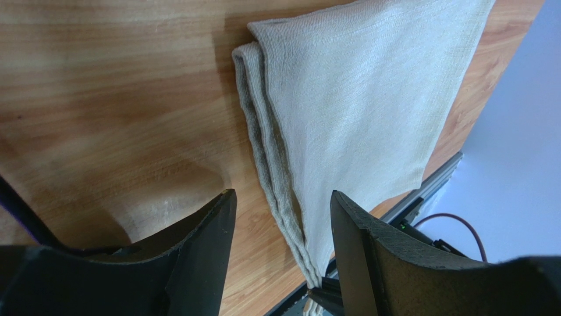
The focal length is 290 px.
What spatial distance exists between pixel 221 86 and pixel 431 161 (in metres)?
0.45

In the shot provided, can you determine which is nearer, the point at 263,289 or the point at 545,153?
the point at 263,289

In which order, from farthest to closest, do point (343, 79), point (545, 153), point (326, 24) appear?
point (545, 153)
point (343, 79)
point (326, 24)

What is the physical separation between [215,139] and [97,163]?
4.8 cm

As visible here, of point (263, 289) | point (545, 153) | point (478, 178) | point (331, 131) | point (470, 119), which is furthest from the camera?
point (478, 178)

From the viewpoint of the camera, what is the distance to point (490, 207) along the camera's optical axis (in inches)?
26.60

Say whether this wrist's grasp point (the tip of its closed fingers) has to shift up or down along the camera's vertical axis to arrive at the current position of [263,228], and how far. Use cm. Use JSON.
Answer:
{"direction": "down", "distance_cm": 3.0}

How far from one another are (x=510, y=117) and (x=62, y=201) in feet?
2.37

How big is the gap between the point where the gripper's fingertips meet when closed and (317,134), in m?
0.05

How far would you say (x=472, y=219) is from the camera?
2.371ft

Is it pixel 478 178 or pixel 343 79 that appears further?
pixel 478 178

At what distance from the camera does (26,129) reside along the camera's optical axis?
0.08 m

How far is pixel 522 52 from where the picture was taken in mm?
508

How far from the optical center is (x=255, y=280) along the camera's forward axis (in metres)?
0.24

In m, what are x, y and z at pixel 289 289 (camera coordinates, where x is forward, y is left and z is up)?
(0.316, -0.005, -0.144)

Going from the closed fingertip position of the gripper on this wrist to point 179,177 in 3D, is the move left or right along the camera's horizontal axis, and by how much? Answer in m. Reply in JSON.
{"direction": "left", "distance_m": 0.047}

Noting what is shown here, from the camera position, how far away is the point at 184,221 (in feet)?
0.32

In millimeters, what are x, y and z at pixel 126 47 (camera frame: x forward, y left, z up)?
(88, 49, 35)

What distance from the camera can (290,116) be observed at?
0.470 feet

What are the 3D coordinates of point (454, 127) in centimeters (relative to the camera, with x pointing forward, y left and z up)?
(46.0, -27.7, 5.5)

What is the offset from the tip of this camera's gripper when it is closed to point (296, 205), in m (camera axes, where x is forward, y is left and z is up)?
(0.032, -0.008, -0.009)

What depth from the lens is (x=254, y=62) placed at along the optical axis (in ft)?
0.37

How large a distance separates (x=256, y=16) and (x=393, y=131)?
176mm

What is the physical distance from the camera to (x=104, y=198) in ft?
0.36

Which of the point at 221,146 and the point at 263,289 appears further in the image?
the point at 263,289

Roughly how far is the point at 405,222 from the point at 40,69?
1.736ft

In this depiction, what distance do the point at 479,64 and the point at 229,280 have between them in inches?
16.06
